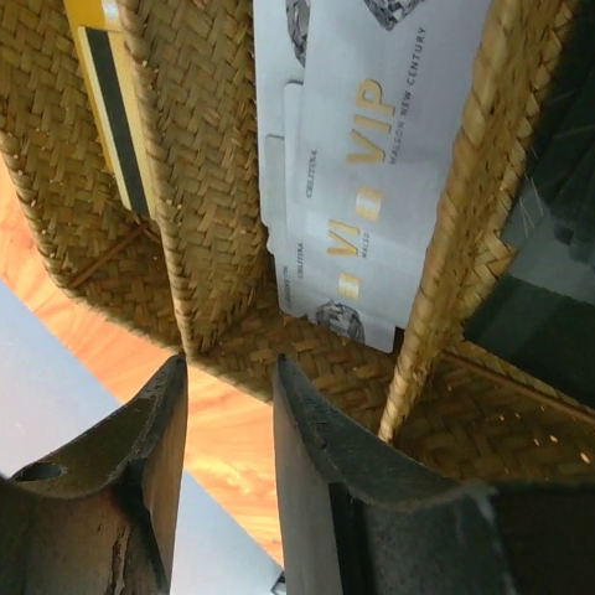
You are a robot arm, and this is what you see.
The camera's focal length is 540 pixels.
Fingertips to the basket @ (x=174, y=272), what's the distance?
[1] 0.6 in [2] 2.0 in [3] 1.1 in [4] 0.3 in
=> 2
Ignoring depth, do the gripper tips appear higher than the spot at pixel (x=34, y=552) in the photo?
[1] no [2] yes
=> 2
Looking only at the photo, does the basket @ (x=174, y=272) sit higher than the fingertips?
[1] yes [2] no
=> 1
